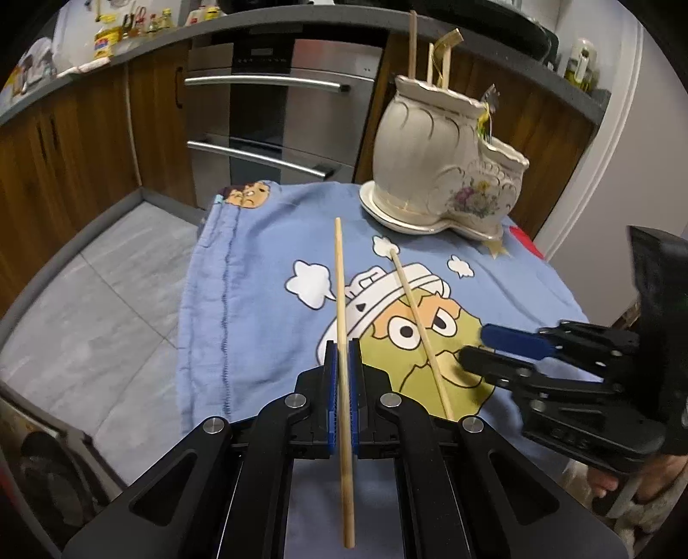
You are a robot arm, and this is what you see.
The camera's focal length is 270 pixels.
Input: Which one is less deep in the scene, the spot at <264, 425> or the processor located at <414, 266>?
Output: processor not found
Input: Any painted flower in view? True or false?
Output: true
